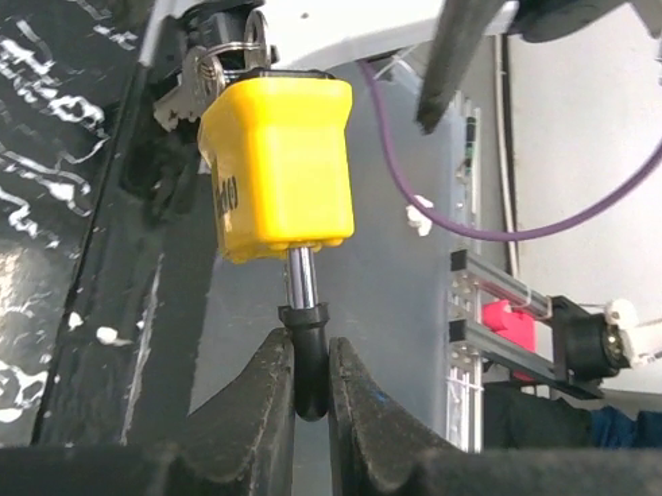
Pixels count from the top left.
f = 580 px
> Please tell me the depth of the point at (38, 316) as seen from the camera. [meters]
0.432m, roughly.
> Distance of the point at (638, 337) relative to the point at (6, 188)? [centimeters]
My estimate is 90.8cm.
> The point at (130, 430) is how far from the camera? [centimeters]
Close to 45.8cm.
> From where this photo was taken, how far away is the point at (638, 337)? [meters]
Looks like 0.931m.
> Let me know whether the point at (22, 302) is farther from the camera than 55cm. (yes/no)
No
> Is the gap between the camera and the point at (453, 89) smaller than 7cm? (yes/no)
No
